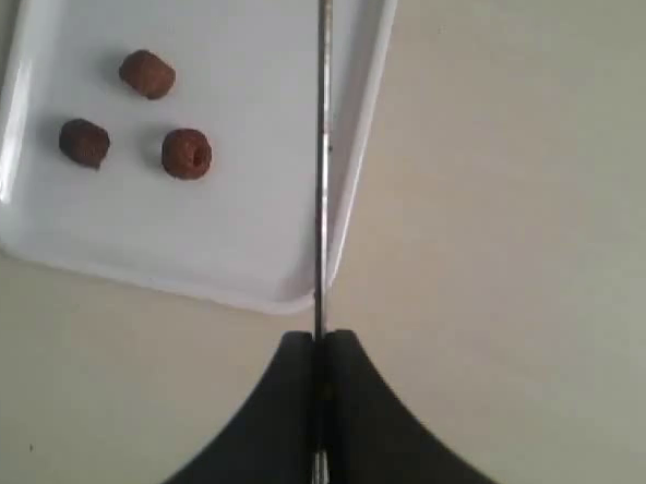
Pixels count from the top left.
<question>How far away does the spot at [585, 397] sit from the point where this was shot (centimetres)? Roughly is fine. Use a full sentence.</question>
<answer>The camera sees the spot at [585, 397] at a depth of 28 centimetres.</answer>
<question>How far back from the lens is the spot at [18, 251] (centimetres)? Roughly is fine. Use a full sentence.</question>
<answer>Looking through the camera, the spot at [18, 251] is about 29 centimetres away.</answer>
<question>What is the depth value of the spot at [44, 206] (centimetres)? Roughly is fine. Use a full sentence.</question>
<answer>Looking through the camera, the spot at [44, 206] is about 29 centimetres away.</answer>
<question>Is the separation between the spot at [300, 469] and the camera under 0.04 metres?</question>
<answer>no</answer>
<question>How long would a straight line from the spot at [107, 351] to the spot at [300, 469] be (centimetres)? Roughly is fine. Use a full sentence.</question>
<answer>The 3D distance between the spot at [107, 351] and the spot at [300, 469] comes to 25 centimetres.</answer>
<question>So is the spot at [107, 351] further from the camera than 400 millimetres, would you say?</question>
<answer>no</answer>
